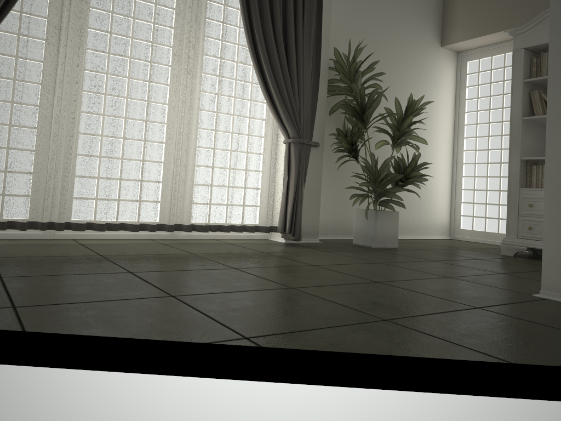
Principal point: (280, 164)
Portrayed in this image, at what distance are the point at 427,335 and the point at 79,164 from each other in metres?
2.73

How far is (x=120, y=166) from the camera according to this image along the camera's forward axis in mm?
3657

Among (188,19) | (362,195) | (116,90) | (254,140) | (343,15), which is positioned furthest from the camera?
(343,15)

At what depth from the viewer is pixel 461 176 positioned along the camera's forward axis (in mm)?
6331

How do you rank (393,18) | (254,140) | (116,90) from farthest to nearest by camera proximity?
(393,18) > (254,140) > (116,90)

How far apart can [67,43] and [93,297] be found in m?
2.20

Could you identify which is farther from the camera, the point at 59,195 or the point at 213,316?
the point at 59,195

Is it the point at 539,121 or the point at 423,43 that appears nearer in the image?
the point at 539,121

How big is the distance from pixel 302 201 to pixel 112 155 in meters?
1.76

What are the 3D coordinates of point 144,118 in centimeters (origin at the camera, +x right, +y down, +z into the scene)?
(-104, -35, 372)

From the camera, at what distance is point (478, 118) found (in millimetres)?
6213

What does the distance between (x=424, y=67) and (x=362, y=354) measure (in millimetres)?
5060

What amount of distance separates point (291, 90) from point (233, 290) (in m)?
2.37

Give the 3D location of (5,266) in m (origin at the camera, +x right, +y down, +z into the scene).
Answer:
(-1.40, 0.51, 2.46)

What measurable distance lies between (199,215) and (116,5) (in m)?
1.76

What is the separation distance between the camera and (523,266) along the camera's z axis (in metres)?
3.84

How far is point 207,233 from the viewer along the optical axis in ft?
14.4

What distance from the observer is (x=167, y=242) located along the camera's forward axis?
12.9 feet

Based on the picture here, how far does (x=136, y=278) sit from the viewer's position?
236 cm

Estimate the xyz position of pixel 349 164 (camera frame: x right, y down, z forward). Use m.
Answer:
(0.77, 0.00, 5.42)

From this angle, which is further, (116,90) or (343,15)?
(343,15)

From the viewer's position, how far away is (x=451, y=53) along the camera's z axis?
646cm

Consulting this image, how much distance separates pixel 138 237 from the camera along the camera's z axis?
13.2ft
